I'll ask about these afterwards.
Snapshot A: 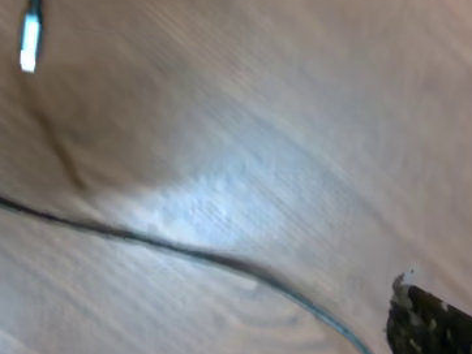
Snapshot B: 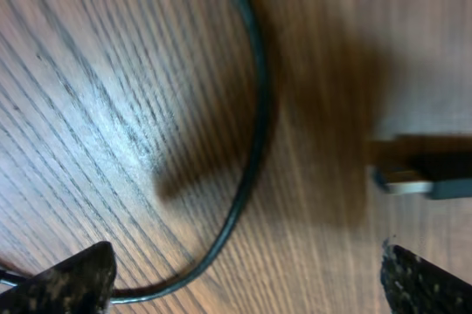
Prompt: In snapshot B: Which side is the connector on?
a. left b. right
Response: b

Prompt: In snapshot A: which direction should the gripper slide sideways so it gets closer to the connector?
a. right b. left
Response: b

